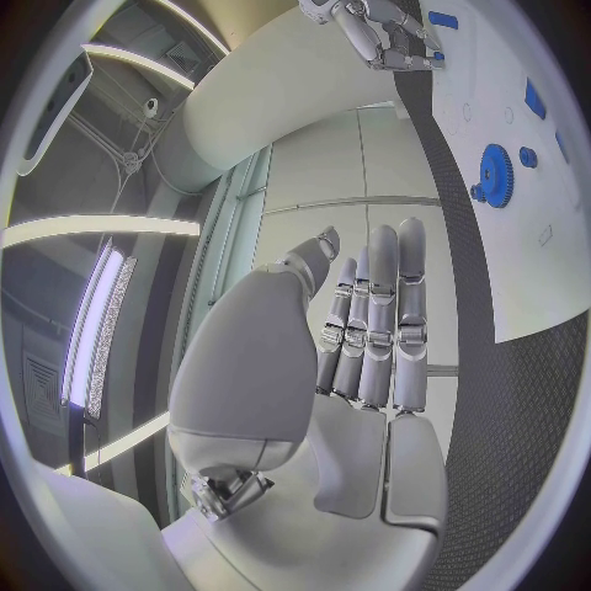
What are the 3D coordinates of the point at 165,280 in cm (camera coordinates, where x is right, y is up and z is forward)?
(-142.2, 14.5, 146.2)

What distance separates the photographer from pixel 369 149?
1.118 metres

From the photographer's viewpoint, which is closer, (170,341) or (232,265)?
(170,341)

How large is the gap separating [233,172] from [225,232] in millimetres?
777

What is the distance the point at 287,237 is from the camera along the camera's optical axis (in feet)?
4.085

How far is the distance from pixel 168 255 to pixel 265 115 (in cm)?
150.0

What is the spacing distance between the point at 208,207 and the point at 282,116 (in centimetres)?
118.9

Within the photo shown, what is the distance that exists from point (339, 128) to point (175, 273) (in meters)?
2.105

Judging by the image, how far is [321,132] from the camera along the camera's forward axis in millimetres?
1387

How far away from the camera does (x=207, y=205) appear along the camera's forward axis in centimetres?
176.6

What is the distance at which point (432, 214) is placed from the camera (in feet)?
2.788

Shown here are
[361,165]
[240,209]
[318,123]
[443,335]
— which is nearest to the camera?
[443,335]

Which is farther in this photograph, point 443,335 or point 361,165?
point 361,165

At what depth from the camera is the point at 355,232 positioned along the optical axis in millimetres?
1032

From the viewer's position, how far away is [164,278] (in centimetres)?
145.2

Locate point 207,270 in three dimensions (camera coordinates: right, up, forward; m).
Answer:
(-1.028, 0.243, 1.722)

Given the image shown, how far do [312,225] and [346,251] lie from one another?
31.7 cm

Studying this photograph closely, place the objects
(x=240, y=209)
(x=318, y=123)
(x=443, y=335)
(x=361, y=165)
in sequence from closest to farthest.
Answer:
(x=443, y=335) < (x=361, y=165) < (x=318, y=123) < (x=240, y=209)

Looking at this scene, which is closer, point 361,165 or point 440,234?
point 440,234

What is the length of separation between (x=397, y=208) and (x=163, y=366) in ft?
7.517

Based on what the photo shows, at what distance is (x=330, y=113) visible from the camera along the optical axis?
108.6 cm

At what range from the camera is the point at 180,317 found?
4.504ft

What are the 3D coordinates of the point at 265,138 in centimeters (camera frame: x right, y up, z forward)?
(-31.4, 120.3, 130.4)
